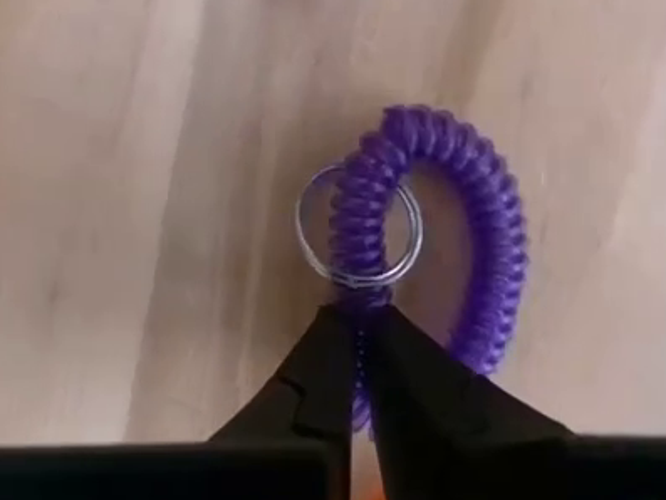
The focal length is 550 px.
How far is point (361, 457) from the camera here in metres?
0.115

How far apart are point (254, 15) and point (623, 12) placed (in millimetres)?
72

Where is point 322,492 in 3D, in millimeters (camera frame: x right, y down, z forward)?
(-1, 16, 36)

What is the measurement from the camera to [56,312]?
11.0 centimetres

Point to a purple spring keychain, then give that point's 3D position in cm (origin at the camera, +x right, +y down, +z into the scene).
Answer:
(490, 234), at (2.9, -0.3, 10.3)

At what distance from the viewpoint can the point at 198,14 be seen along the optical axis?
0.338 ft

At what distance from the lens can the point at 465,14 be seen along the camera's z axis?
0.105m

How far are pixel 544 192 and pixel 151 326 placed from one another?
0.277ft

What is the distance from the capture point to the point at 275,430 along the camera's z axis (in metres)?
0.061

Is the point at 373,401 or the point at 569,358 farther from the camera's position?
the point at 569,358

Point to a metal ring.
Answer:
[358,230]

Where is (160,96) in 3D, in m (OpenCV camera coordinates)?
(-0.034, -0.030, 0.105)

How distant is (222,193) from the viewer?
0.355 feet

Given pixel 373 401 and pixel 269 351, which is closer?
pixel 373 401

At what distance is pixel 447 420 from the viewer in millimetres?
65

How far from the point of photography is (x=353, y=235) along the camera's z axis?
100mm

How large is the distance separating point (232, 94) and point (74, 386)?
0.226 ft

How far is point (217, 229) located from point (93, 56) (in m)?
0.041
